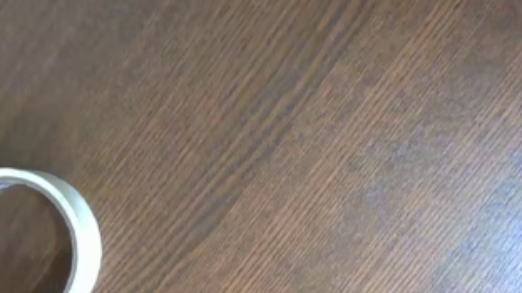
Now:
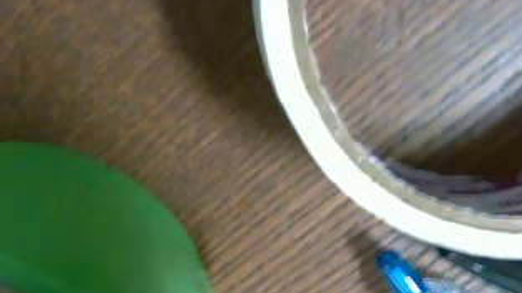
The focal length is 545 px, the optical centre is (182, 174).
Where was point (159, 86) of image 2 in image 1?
out of view
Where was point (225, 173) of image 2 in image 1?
out of view
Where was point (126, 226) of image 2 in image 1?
out of view
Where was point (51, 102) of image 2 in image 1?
out of view
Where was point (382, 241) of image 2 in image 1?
out of view
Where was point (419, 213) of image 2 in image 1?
out of view
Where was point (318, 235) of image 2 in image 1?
out of view
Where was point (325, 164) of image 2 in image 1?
out of view
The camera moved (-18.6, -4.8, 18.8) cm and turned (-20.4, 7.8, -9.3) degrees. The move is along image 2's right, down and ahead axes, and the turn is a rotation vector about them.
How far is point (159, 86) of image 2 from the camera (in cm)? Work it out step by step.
Same point in image 1: out of view, so can't triangulate
Depth ≈ 11.3 cm
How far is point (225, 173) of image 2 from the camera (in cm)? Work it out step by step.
Same point in image 1: out of view, so can't triangulate
Depth ≈ 11.7 cm
